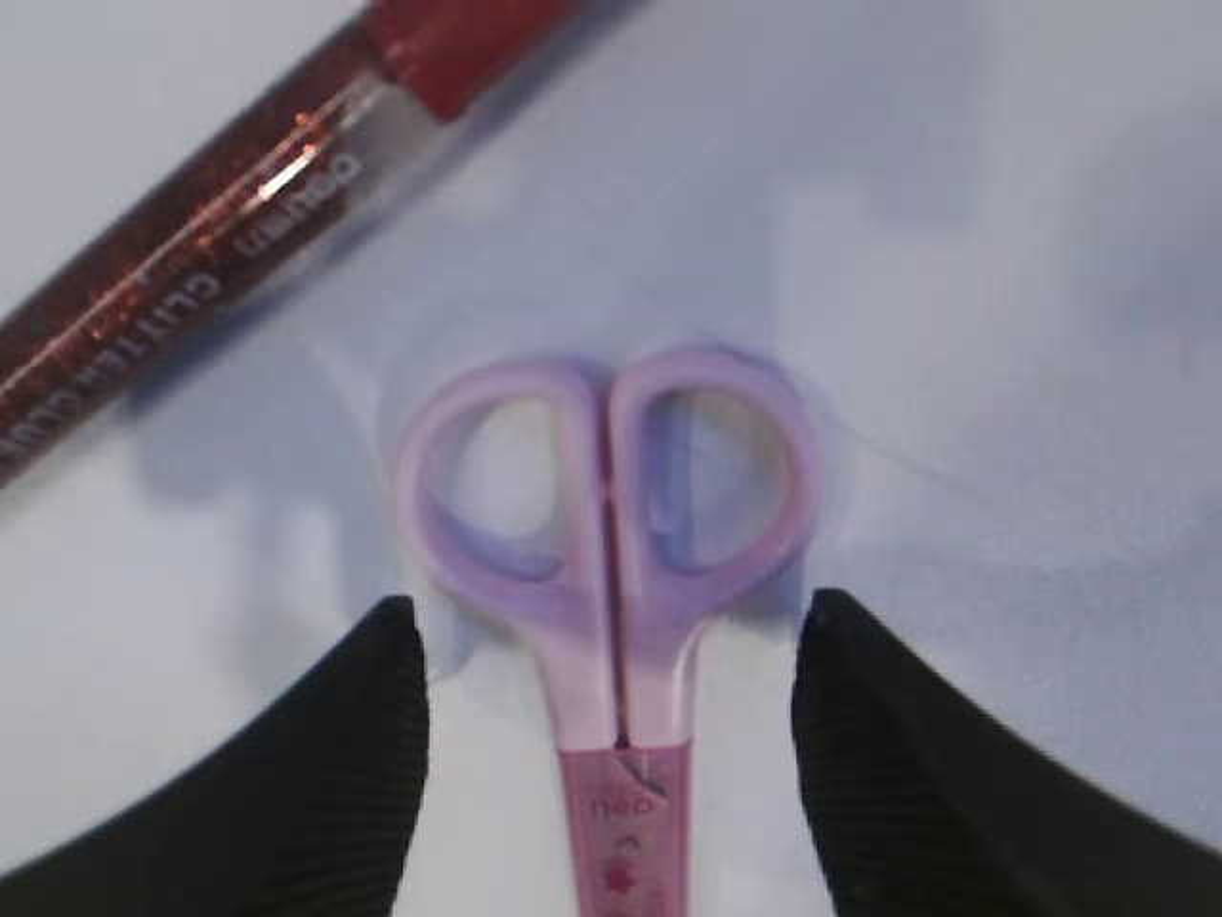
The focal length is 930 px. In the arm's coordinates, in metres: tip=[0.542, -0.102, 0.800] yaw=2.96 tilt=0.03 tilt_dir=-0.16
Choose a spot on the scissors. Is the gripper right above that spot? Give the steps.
Scissors: at (613, 621)
Going straight down, the gripper lands at: (606, 610)
Gap right in the picture ≈ 0.001 m
Gap up in the picture ≈ -0.003 m
Picture right, in the arm's axes = (cos(yaw), sin(yaw)) = (cos(2.96), sin(2.96)) = (-0.984, 0.181)
Picture up, in the arm's axes = (-sin(yaw), cos(yaw)) = (-0.181, -0.984)
Move = gap right · picture right + gap up · picture up = 0.001 · (-0.984, 0.181) + (-0.003) · (-0.181, -0.984) = (0.000, 0.003) m
Goal = tip + move = (0.542, -0.102) + (0.000, 0.003) = (0.542, -0.099) m
Length of the move = √(0.000² + 0.003²) = 0.003 m
Lined up (within 0.02 m)? 0.003 < 0.02, so yes
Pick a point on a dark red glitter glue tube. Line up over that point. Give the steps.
Dark red glitter glue tube: at (346, 125)
Going straight down, the gripper lands at: (606, 610)
Gap right in the picture ≈ -0.026 m
Gap up in the picture ≈ 0.060 m
Picture right, in the arm's axes = (cos(yaw), sin(yaw)) = (cos(2.96), sin(2.96)) = (-0.984, 0.181)
Picture up, in the arm's axes = (-sin(yaw), cos(yaw)) = (-0.181, -0.984)
Move = gap right · picture right + gap up · picture up = -0.026 · (-0.984, 0.181) + 0.060 · (-0.181, -0.984) = (0.015, -0.064) m
Goal = tip + move = (0.542, -0.102) + (0.015, -0.064) = (0.557, -0.166) m
Length of the move = √(0.015² + (-0.064)²) = 0.066 m
Already lined up (within 0.02 m)? 0.066 ≥ 0.02, so no
